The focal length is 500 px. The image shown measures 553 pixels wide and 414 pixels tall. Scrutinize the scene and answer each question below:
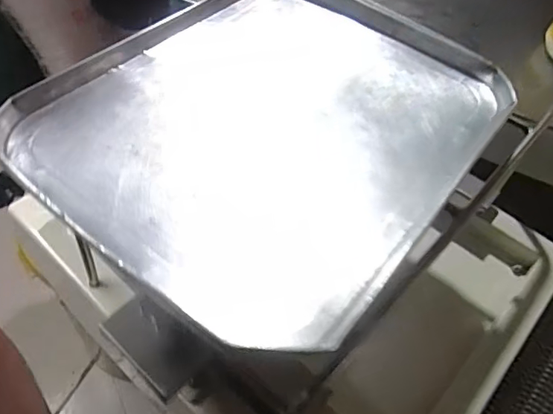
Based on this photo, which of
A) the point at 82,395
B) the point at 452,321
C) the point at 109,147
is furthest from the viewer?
the point at 82,395

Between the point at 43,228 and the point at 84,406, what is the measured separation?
0.746m

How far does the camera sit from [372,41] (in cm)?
60.1

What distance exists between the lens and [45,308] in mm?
1242

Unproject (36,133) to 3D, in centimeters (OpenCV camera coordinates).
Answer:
(-21.9, -6.7, 43.9)

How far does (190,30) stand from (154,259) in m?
0.313

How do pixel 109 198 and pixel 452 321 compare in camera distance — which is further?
pixel 452 321

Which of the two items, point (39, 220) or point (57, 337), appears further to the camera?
point (57, 337)

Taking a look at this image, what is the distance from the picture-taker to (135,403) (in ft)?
3.967

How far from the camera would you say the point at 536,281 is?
0.626 meters

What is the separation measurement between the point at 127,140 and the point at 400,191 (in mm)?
250

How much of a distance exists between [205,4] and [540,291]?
1.686ft

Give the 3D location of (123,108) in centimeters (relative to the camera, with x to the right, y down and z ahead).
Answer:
(-14.8, -9.5, 47.4)

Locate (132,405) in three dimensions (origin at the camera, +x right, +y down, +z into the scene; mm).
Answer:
(-356, 488, 1211)

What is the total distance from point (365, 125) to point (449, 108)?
0.322 feet

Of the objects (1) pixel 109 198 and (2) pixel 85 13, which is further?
(2) pixel 85 13

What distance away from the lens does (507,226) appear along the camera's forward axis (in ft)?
2.175

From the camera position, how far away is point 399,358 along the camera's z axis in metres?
0.603

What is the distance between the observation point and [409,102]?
1.774ft

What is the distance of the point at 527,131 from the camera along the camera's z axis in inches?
22.12

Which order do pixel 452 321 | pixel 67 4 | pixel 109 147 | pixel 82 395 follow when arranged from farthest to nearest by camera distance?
pixel 67 4
pixel 82 395
pixel 452 321
pixel 109 147

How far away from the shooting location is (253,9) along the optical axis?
2.043 ft

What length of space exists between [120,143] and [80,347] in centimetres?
96.4
